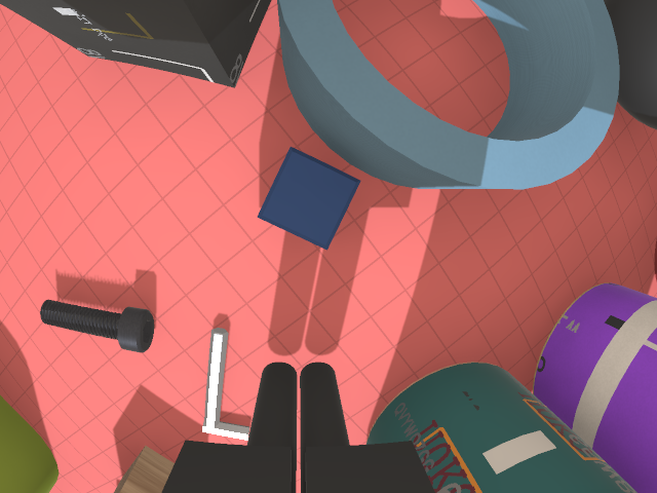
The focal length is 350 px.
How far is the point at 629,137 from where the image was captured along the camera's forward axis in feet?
0.41

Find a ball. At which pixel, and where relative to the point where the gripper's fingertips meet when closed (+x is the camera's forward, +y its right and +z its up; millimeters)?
(648,73), offset (-37, 124, 104)

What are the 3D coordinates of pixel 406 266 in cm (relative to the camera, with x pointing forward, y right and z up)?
(12.1, 2.7, -0.7)

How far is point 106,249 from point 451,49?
14.6cm

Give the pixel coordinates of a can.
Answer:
(634, 386)

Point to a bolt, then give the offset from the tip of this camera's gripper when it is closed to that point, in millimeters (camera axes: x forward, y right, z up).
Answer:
(103, 323), offset (-12, -68, 17)

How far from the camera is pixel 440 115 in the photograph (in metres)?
0.12

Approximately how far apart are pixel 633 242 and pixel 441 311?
11.5 centimetres

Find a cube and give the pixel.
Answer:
(308, 198)

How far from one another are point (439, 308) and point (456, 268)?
1.6cm

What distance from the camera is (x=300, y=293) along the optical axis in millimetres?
119

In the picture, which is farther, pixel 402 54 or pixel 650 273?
pixel 650 273

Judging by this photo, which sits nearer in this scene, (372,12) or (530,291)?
(372,12)

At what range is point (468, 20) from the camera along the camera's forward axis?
110 millimetres

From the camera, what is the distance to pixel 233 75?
99mm

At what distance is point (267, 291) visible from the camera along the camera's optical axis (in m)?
0.12

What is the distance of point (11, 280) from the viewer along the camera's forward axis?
0.352 ft

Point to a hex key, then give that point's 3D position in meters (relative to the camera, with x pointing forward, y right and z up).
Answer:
(217, 389), at (0.117, -0.040, -0.052)

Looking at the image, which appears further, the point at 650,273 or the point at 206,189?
the point at 650,273

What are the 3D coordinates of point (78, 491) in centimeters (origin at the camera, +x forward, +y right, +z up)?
(12.6, -13.4, -13.6)

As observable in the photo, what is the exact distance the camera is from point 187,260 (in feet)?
0.37

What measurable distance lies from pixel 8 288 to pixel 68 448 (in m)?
0.09
